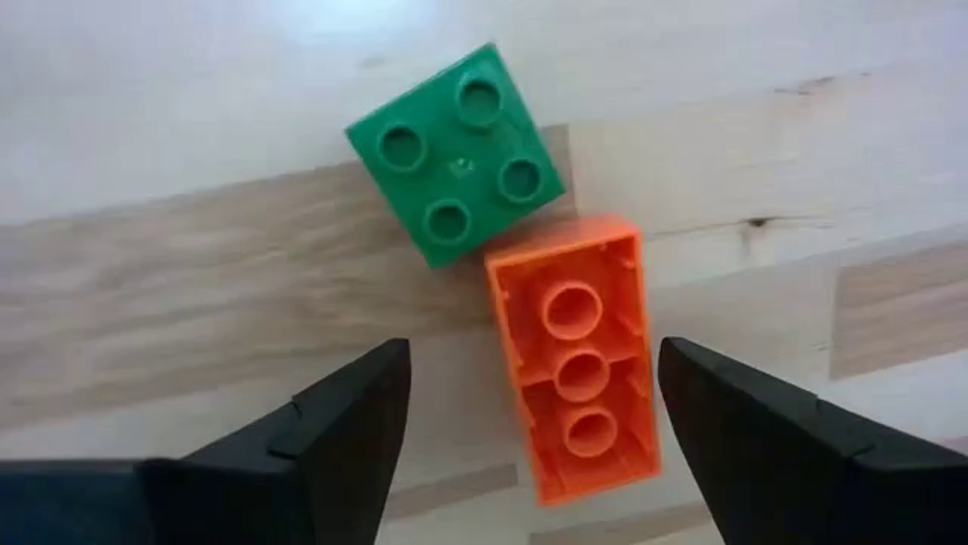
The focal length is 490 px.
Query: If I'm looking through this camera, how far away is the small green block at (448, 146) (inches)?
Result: Approx. 3.6 in
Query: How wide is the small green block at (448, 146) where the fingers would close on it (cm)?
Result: Approx. 3.1 cm
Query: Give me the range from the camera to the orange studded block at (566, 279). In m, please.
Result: Approx. 0.109 m
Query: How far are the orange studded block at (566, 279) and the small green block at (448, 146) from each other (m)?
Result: Approx. 0.039 m
